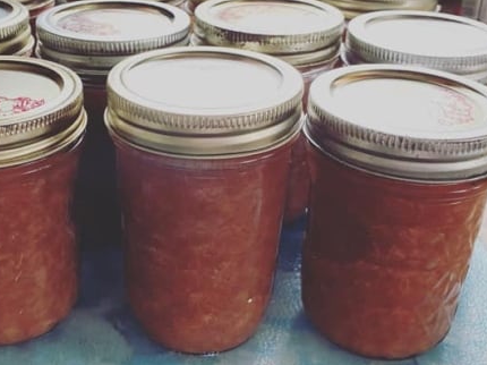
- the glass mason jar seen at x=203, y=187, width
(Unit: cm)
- roughly 6.3 centimetres
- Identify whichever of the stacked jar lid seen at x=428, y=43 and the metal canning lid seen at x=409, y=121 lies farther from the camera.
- the stacked jar lid
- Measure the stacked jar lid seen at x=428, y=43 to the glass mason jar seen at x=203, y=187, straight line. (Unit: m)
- roughly 0.142 metres
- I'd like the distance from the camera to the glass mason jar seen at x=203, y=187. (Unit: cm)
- roughly 40.1 centimetres
